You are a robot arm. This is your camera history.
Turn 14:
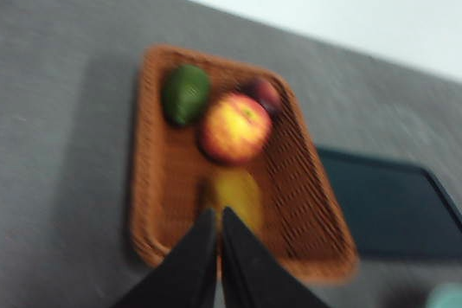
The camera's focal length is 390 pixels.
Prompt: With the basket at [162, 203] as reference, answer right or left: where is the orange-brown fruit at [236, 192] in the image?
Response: Right.

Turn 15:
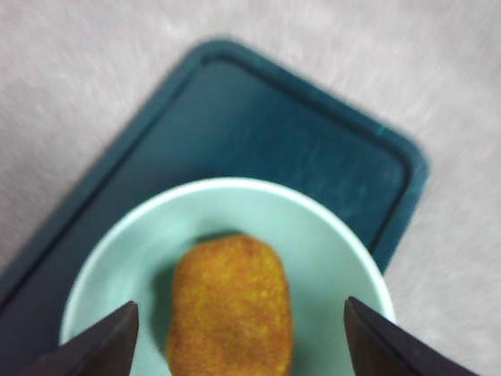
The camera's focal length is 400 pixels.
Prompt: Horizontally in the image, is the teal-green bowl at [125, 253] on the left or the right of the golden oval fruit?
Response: Left.

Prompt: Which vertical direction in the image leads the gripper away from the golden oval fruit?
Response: Up.

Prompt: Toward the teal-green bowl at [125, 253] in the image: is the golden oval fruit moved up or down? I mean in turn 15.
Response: Up.

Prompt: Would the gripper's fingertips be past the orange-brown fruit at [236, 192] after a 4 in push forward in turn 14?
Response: No.

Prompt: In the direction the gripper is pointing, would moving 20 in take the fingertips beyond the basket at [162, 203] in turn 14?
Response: Yes.

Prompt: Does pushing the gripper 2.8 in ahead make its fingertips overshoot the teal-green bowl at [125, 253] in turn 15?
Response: Yes.

